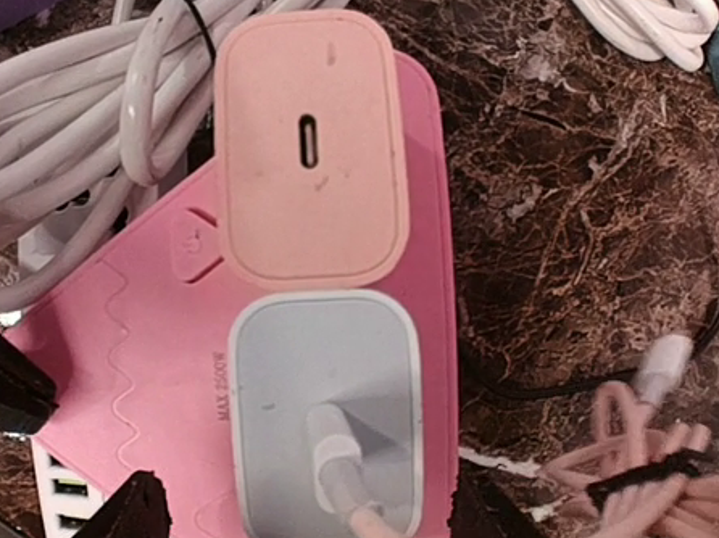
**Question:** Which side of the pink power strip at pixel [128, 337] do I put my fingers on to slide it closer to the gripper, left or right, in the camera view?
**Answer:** left

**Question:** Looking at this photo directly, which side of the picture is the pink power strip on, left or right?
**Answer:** left

